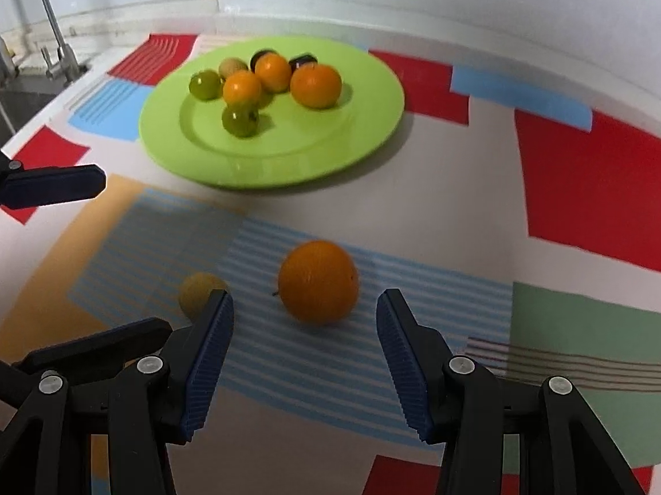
Question: If this image had been mistakenly mirrored left-to-right, on which side of the glossy dark fruit seen at [205, 86] would the chrome tap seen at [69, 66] appear, left or right?
1) right
2) left
Answer: 1) right

Question: Does a leftward nudge carry the chrome tap toward the centre or away from the centre of the image?
1) toward the centre
2) away from the centre
Answer: 2) away from the centre

Question: Does the glossy dark fruit seen at [205, 86] fall inside the left half of the frame?
1) yes
2) no
Answer: 1) yes

Question: Moving the orange seen at [317, 277] and the chrome tap only sideways so that one eclipses the other as seen from the camera, which gets eclipsed, the orange seen at [317, 277] or the chrome tap?
1) the orange
2) the chrome tap
Answer: 2) the chrome tap

Question: Would the chrome tap need a longer hook than the orange seen at [317, 277] to pull it in to the camera?
1) no
2) yes
Answer: 2) yes

